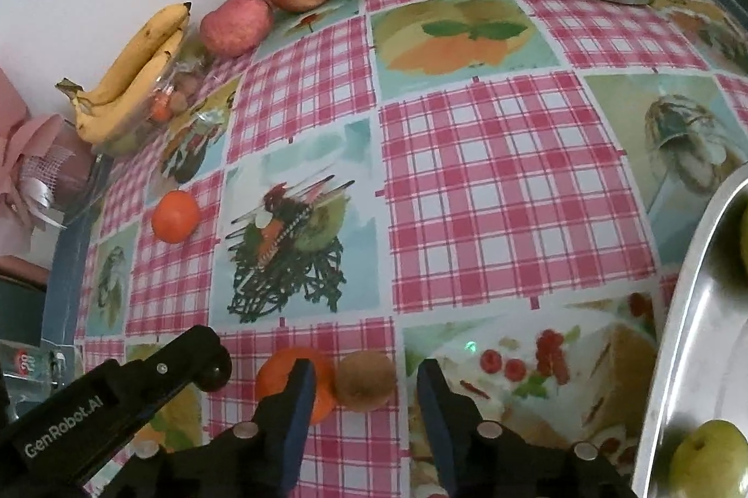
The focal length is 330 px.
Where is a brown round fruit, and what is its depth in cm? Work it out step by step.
Pixel: (365, 381)
Edge pixels: (335, 381), (396, 381)
Size in pixels = 396 - 335 = 61 px
True size: about 2.3 cm
Depth = focal length * true size / size in pixels = 330 * 2.3 / 61 = 12.4 cm
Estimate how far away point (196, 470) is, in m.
0.065
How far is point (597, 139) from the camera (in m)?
0.118
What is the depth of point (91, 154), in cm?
38.8
